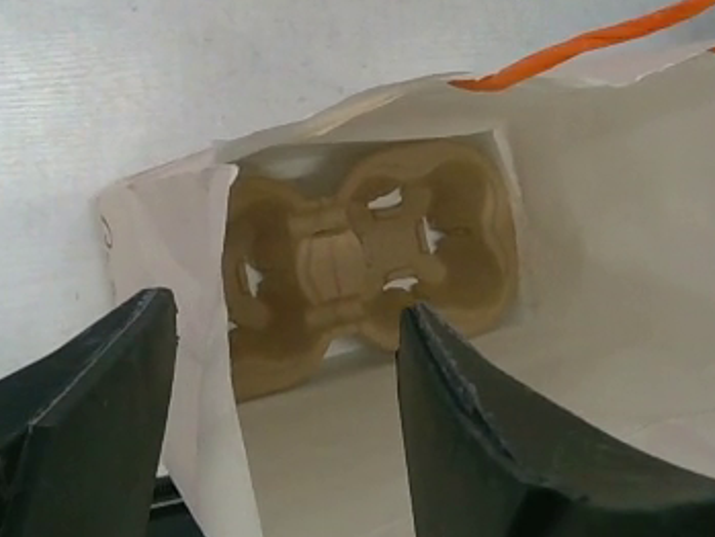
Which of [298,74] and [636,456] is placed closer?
[636,456]

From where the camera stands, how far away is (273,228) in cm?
40.3

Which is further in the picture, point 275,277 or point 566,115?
point 275,277

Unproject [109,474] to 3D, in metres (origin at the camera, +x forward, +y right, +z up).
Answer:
(0.104, -0.032, -0.027)

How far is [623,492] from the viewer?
67 millimetres

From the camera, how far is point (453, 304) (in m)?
0.441

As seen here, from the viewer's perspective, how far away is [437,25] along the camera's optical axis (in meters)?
0.466

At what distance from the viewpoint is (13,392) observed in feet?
0.307

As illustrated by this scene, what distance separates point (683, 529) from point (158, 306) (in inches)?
4.19

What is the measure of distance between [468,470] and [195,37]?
0.371 m

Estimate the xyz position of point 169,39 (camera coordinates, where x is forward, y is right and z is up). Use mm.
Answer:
(407, -98, 118)

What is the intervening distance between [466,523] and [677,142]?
0.901 ft

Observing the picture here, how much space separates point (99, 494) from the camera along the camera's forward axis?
3.90 inches

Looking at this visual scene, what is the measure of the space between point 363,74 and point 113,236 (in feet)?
0.552

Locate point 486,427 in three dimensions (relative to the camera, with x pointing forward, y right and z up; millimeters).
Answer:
(88, 14, -17)

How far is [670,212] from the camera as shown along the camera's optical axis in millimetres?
332

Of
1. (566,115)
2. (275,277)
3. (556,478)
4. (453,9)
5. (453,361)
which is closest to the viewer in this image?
(556,478)

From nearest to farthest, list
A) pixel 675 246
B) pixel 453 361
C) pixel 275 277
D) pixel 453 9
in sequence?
pixel 453 361 → pixel 675 246 → pixel 275 277 → pixel 453 9

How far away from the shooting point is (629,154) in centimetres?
34.7

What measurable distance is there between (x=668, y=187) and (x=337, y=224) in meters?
0.157

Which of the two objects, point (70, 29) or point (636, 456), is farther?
point (70, 29)

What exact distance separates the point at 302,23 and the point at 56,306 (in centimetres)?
19.8

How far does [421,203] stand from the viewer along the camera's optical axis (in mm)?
457
